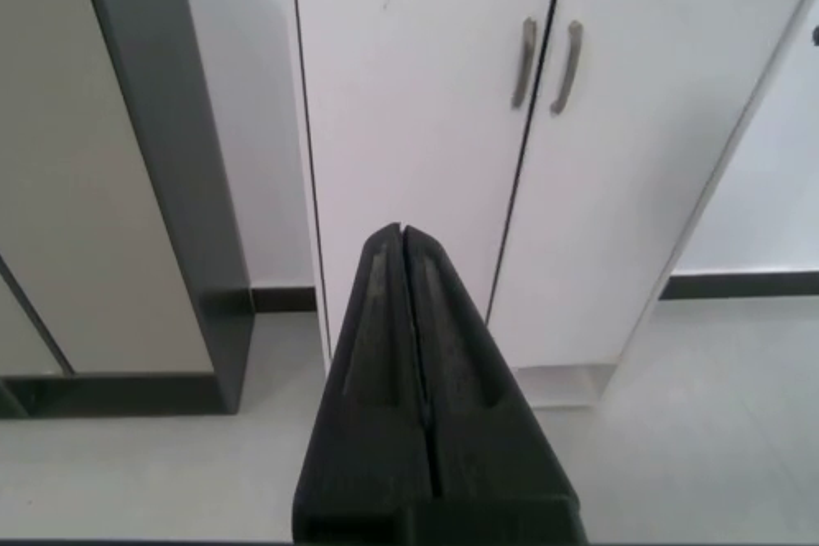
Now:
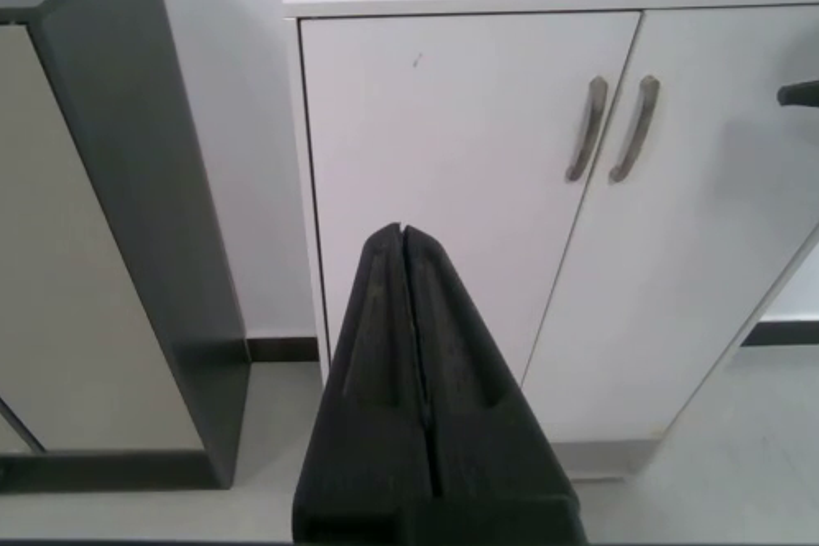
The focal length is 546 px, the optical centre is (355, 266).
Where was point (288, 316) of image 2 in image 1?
[288, 268]
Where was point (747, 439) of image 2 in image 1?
[702, 377]
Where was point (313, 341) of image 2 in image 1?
[311, 291]
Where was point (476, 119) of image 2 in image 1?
[435, 56]
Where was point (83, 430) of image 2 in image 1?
[108, 351]
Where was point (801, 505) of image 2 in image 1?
[745, 430]
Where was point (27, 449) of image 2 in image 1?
[59, 371]
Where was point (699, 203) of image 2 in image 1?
[624, 131]
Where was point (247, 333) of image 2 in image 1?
[251, 283]
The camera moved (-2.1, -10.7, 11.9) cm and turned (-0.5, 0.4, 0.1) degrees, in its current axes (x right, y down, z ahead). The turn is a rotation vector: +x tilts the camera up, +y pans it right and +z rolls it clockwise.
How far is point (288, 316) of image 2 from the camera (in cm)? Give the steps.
Same point in image 1: (288, 268)
Lens distortion: small
With the camera's turn undone = (288, 268) rotated by (0.5, -0.4, -0.1) degrees = (284, 263)
Shift in y = 263 - 316 = -53 px
Pixels from centre = 263 - 266 = -3 px
Depth = (focal length * move down - pixels from centre * move ahead) / shift = (546 * (-10.7) - (-3) * 11.9) / (-53) = (-5842.2 - (-35.7)) / (-53) = -5806.5 / (-53) = 109.6 cm
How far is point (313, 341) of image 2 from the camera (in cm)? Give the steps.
Same point in image 1: (311, 291)
Lens distortion: small
With the camera's turn undone = (311, 291) rotated by (0.5, -0.4, -0.1) degrees = (307, 286)
Shift in y = 286 - 341 = -55 px
Pixels from centre = 286 - 266 = 20 px
Depth = (focal length * move down - pixels from centre * move ahead) / shift = (546 * (-10.7) - 20 * 11.9) / (-55) = (-5842.2 - 238) / (-55) = -6080.2 / (-55) = 110.5 cm
